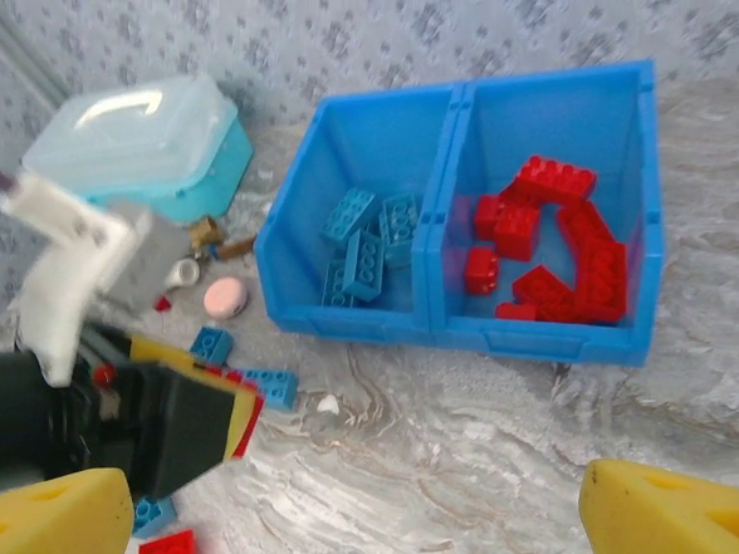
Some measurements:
Side of the blue square brick near (153,515) the gripper is on (as seen in the image): right
Horizontal move in the image needed to bring the small blue brick near (366,248) to the blue square brick near (153,515): left.
The small blue brick near (366,248) is the target; the vertical direction the blue square brick near (153,515) needs to travel in the image is up.
